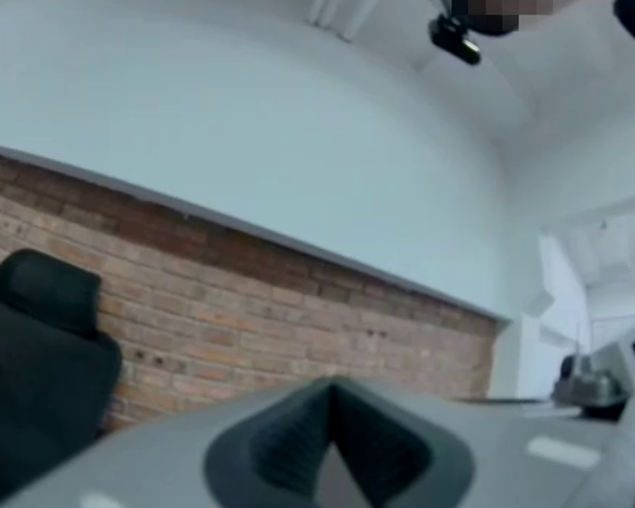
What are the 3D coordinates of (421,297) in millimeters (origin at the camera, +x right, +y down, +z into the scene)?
(484, 200, 981)

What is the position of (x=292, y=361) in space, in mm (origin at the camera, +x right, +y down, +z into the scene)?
(-83, 350, 688)

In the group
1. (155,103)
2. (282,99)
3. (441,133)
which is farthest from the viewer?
(441,133)

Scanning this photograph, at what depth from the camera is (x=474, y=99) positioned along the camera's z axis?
141.2cm

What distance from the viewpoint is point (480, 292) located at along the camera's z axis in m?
1.00

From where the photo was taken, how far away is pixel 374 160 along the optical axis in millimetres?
869

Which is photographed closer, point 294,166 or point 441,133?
point 294,166

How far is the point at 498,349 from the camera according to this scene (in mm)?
1168

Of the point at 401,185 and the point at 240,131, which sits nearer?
the point at 240,131

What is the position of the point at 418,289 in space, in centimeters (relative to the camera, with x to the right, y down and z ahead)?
(42.6, 15.0, 89.4)

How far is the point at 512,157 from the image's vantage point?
149.6cm

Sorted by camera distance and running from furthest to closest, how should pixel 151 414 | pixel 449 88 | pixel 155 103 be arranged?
pixel 449 88 > pixel 155 103 > pixel 151 414

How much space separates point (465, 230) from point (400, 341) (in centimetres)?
68.4

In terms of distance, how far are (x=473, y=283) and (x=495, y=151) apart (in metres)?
1.50

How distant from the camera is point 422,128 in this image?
110.7 centimetres

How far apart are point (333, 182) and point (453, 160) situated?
928 millimetres

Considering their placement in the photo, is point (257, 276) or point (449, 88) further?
point (449, 88)

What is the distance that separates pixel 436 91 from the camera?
1360mm

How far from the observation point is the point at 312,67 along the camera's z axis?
86.6 centimetres

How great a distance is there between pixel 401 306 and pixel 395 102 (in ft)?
3.50

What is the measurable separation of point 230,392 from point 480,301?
3.889 ft

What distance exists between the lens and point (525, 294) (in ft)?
3.71

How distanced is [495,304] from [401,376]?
2.377 ft
